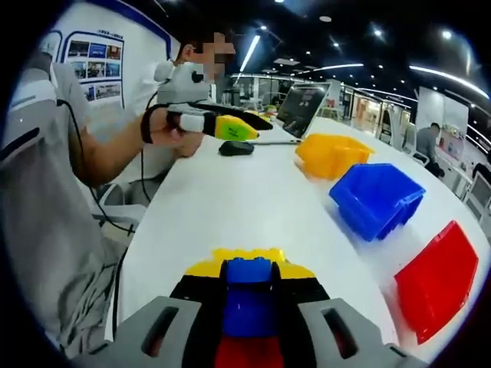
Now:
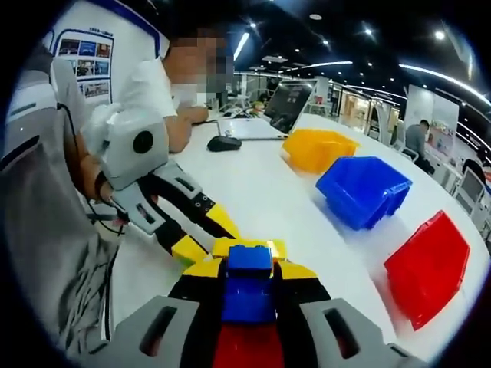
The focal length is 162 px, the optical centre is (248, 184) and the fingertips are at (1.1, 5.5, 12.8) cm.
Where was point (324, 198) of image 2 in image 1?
[337, 207]
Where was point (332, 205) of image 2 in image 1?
[345, 215]
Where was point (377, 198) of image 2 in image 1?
[390, 208]
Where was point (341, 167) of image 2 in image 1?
[354, 175]
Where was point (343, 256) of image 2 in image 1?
[353, 267]
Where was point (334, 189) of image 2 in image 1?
[347, 198]
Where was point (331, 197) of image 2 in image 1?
[344, 206]
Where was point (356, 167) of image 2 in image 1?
[370, 175]
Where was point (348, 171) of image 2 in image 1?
[362, 179]
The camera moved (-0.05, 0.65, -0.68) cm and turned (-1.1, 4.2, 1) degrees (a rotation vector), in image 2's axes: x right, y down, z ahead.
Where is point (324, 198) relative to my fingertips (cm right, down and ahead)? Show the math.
Same point in image 1: (337, 207)
Lens distortion: too large to triangulate
Depth ~ 27.2 cm
Right of the camera ~ 13.9 cm
Down from the camera ~ 2.6 cm
From the fingertips = (right, down, depth) - fingertips = (13.9, 2.6, 27.2) - (1.1, 5.5, 12.8) = (12.8, -2.9, 14.4) cm
Between the fingers? no
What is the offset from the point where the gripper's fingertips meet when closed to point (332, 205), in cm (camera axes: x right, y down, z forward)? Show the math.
Same point in image 1: (345, 215)
Lens distortion: too large to triangulate
Depth ~ 23.8 cm
Right of the camera ~ 13.6 cm
Down from the camera ~ 3.4 cm
From the fingertips = (right, down, depth) - fingertips = (13.6, 3.4, 23.8) - (1.1, 5.5, 12.8) = (12.5, -2.1, 11.0) cm
Between the fingers? no
